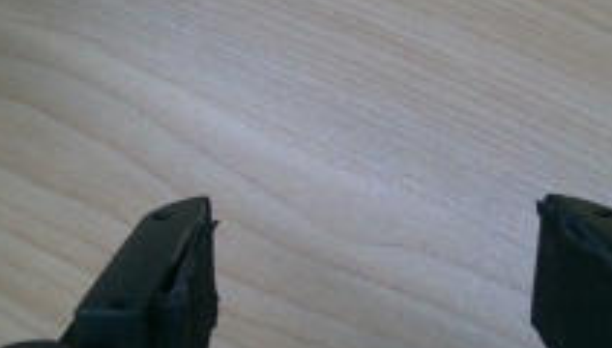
How far away from the viewer does the spot at (59, 126) sit, in centimeters? Number only. 17.9
Work out how far the spot at (569, 53) is from the camera's viewpoint. [centimeters] Number only. 17.2
Measure the spot at (59, 126) to the spot at (520, 250), straight line. [centimeters] Number only. 12.8
Distance of the spot at (433, 114) relative to the spot at (317, 62), in centimeters? Number only. 3.6
Camera-to-spot at (520, 250) range, in centimeters? Number only. 14.9
Which one's nearer, the spot at (317, 62) or the spot at (343, 317)? spot at (343, 317)
what depth is the spot at (433, 114) at
[centimeters] Number only. 16.8
